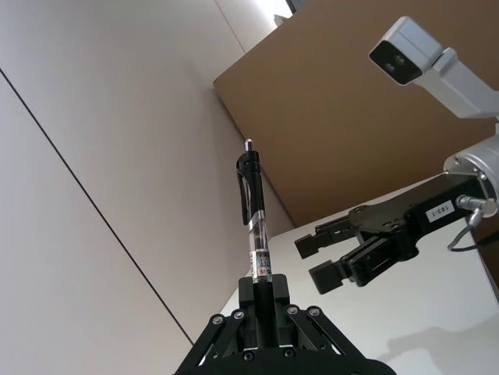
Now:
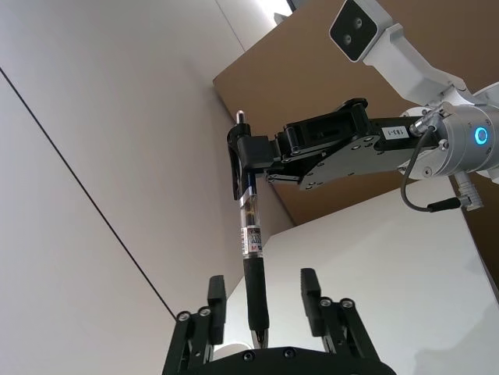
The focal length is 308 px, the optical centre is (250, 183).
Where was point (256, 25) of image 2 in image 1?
[256, 26]
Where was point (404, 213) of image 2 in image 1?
hidden
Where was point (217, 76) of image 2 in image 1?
[218, 78]
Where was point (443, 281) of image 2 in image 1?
[444, 283]
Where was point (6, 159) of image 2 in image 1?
[6, 160]
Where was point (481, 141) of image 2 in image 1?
moved
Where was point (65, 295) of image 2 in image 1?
[65, 297]
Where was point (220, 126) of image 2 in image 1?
[220, 125]
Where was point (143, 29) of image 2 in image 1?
[144, 30]
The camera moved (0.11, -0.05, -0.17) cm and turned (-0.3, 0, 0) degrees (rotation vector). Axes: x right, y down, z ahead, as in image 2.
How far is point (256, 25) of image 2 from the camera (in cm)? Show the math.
In image 1: (256, 26)
Lens distortion: small
Without the rotation = (256, 26) rotated by (0.3, 0, 0) degrees = (256, 24)
Shift in y = 24 - 25 = -1 px, too small to triangulate
Depth ≈ 139.5 cm
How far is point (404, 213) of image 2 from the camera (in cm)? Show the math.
In image 1: hidden, so can't triangulate
Depth ≈ 69.4 cm
